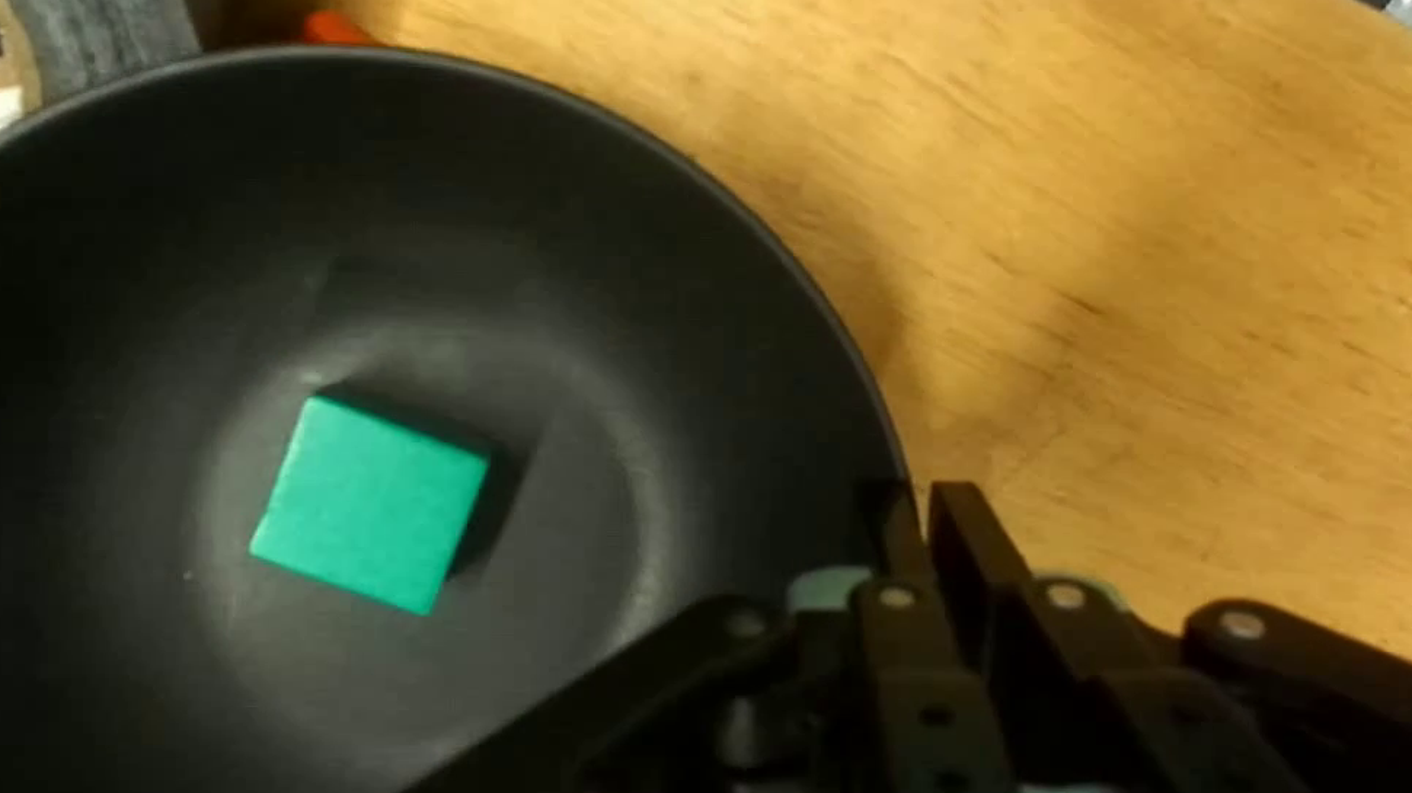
If the camera panned left, would the green cube at (377, 485)'s distance from the centre of the view grow? -> no
Rotating the image by a half turn, which half holds the black bowl at (105, 710), right or left? -> right
